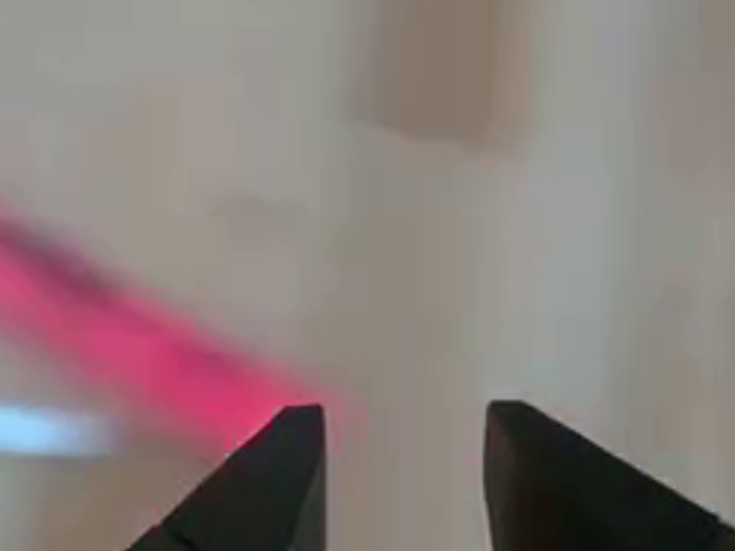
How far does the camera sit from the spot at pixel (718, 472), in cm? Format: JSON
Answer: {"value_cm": 22}
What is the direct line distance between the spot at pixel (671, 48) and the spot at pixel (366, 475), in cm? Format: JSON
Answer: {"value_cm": 13}
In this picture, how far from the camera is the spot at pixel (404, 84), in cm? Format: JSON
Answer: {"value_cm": 22}
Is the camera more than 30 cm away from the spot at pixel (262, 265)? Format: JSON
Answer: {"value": false}
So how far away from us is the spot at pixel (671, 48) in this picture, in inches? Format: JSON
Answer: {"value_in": 9}
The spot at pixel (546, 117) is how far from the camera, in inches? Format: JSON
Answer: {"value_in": 9}
